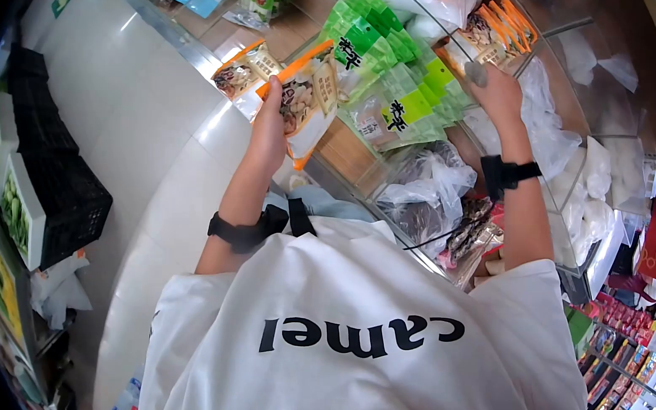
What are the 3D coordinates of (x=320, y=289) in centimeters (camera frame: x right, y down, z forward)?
(-0.8, 7.7, 22.7)

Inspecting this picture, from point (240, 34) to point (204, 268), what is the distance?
57.1 centimetres

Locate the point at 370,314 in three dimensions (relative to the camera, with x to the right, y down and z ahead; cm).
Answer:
(3.3, 9.1, 19.8)

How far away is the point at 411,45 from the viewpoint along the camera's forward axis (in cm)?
35.3

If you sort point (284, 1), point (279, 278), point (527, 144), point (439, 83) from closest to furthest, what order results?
point (279, 278) < point (527, 144) < point (439, 83) < point (284, 1)

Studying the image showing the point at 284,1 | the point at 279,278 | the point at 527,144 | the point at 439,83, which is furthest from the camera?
the point at 284,1

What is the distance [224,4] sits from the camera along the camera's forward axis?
0.492 meters

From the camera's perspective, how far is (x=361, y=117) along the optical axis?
1.826 feet

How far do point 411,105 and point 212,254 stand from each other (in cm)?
39.2

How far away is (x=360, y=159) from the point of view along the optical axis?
628 mm

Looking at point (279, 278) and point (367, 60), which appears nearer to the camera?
point (279, 278)

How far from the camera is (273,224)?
1.082 ft

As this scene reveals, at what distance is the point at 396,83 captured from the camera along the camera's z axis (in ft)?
1.323

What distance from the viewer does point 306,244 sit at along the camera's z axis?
0.967 ft

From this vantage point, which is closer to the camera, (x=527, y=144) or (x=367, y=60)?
(x=527, y=144)

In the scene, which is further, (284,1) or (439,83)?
(284,1)

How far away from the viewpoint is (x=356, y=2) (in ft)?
1.102

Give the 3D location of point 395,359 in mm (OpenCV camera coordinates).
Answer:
(46, 113, 158)

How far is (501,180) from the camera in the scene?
12.01 inches

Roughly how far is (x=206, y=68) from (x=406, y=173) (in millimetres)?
546

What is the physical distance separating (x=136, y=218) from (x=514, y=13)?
1647 millimetres

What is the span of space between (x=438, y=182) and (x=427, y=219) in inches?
3.37

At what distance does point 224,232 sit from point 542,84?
72.7 centimetres
